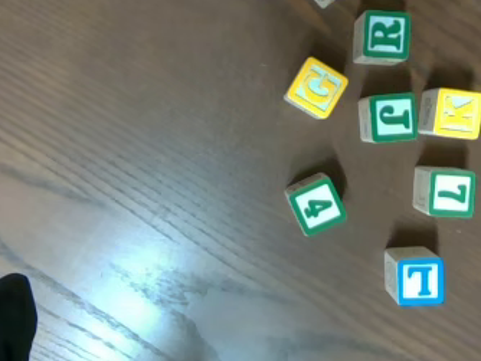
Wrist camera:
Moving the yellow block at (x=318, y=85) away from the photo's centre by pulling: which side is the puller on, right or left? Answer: right
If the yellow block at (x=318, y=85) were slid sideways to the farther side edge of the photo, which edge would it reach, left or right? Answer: left
